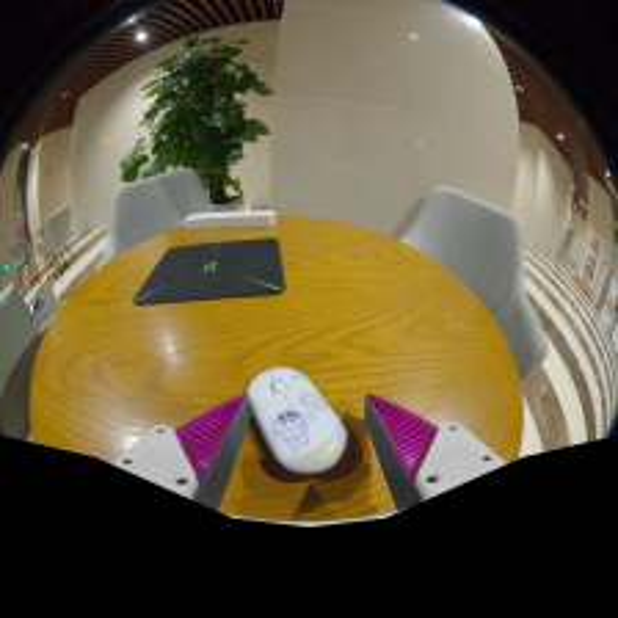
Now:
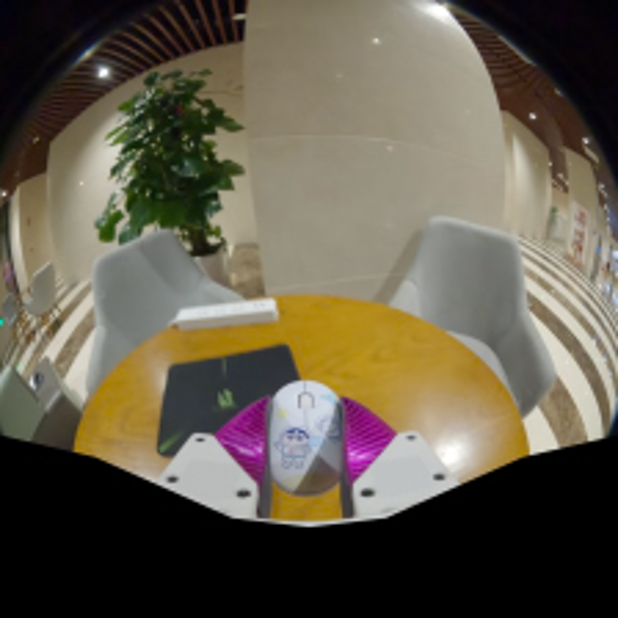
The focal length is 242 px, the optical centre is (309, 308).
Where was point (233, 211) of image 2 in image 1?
[253, 173]
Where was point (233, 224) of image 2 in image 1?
[251, 185]
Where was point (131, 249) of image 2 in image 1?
[152, 182]
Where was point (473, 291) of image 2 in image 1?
[470, 260]
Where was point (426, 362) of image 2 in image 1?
[403, 269]
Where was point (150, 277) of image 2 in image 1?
[166, 208]
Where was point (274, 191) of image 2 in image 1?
[292, 140]
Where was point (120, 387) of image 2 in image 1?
[118, 266]
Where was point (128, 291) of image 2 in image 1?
[143, 217]
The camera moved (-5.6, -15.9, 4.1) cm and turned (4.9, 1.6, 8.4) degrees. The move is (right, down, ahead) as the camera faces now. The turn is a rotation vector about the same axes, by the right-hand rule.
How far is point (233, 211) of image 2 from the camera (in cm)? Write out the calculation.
In image 1: (253, 173)
Lens distortion: too large to triangulate
Depth ≈ 334.1 cm
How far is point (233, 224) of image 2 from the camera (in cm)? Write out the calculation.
In image 1: (251, 185)
Lens distortion: too large to triangulate
Depth ≈ 345.2 cm
